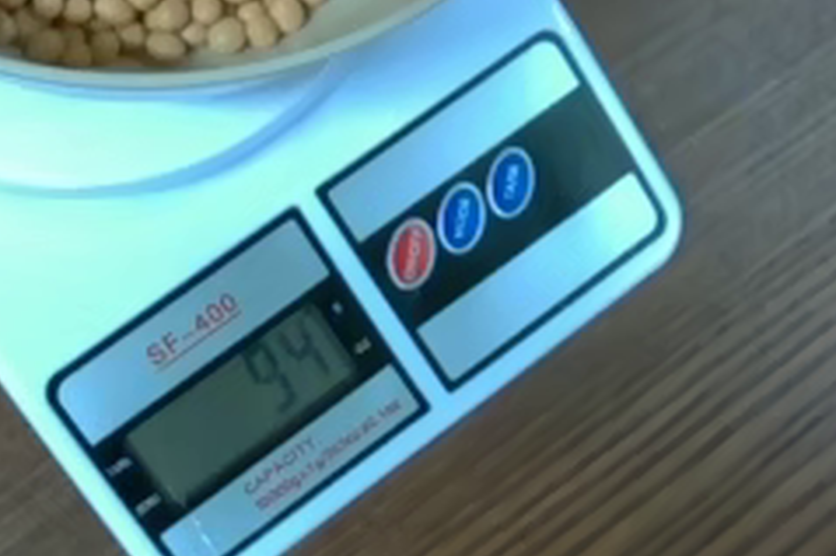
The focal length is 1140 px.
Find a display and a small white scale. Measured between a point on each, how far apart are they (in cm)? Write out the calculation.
Display: at (288, 368), depth ≈ 25.1 cm
Small white scale: at (281, 257), depth ≈ 24.9 cm
Difference in the image plane ≈ 2.4 cm
Depth difference = 25.1 - 24.9 = 0.2 cm
Total distance = sqrt(difference in the image plane^2 + depth difference^2) = sqrt(2.4^2 + 0.2^2) = 2.4 cm
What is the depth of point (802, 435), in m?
0.287
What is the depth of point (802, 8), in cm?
29.0
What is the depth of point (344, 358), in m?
0.254
